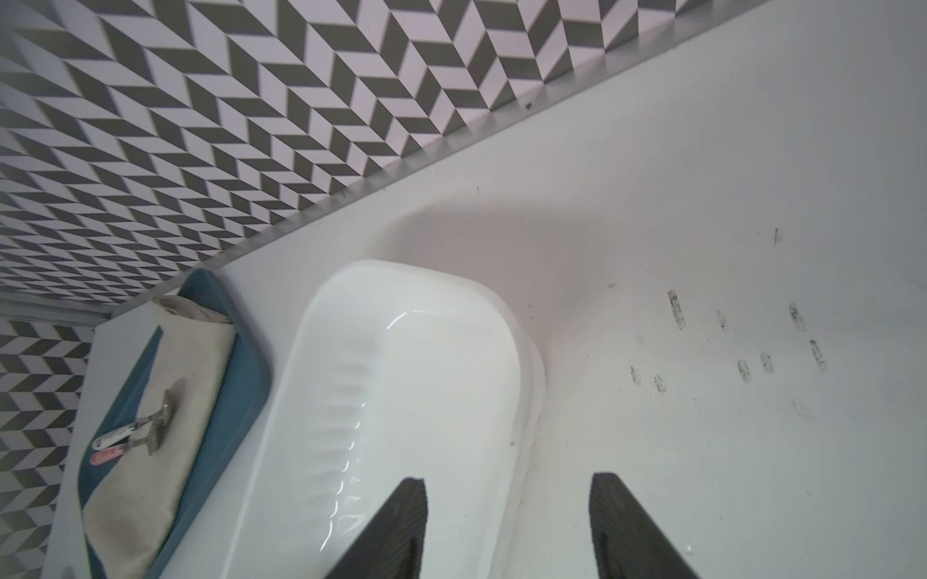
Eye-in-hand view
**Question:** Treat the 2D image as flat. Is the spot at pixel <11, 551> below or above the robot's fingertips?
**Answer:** below

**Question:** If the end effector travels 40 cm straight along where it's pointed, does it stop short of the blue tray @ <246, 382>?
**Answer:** no

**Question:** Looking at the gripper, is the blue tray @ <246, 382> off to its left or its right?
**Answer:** left

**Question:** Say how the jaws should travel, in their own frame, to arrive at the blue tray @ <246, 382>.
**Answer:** 23.0 cm left / 12.0 cm down / 18.4 cm forward

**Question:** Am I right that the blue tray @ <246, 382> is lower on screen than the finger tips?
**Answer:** no

